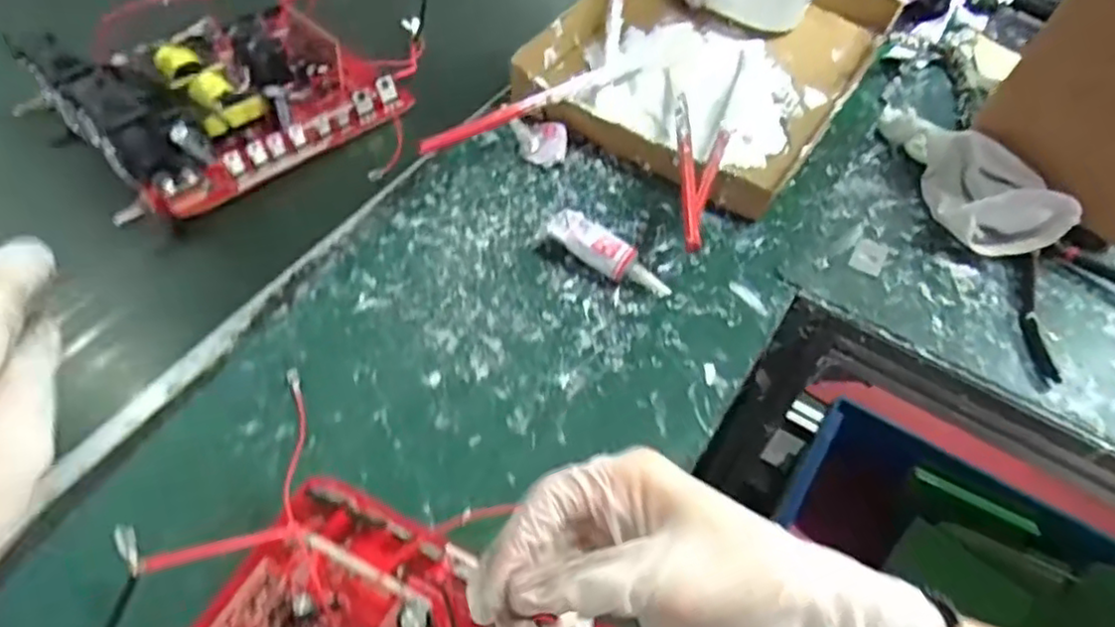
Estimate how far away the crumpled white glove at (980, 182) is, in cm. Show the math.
Edges: (882, 113), (1058, 242)
Real size ≈ 16.6 cm
Size in the image = √((1058 − 882)² + (242 − 113)²) = 218 px
Focal length ≈ 660 px
Depth = focal length × real size ÷ size in the image = 660 × 16.6 ÷ 218 = 50.3 cm
